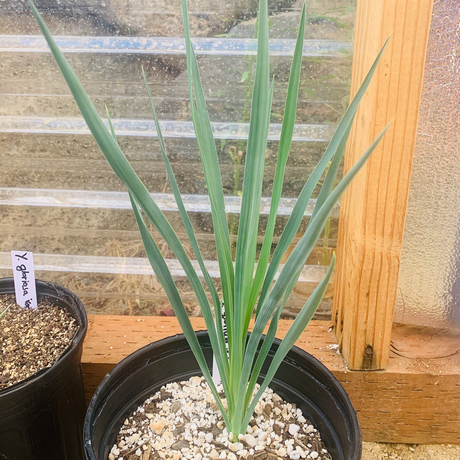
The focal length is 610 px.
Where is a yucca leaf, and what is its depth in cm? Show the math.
Position in the image: (280, 162)
Edge pixels: (248, 321), (303, 4)
Size in pixels = sqrt((303 - 248)^2 + (321 - 4)^2) = 322 px
Physical size ≈ 17.5 cm
Depth = focal length * physical size / size in pixels = 610 * 17.5 / 322 = 33.2 cm
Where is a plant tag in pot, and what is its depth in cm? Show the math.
Position in the image: (226, 338)
Edge pixels: (216, 384), (222, 299)
Size in pixels = sqrt((222 - 216)^2 + (384 - 299)^2) = 85 px
Physical size ≈ 6.1 cm
Depth = focal length * physical size / size in pixels = 610 * 6.1 / 85 = 43.8 cm
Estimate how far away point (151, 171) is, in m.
0.512
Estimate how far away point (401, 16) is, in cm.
39.7
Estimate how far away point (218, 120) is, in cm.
49.4
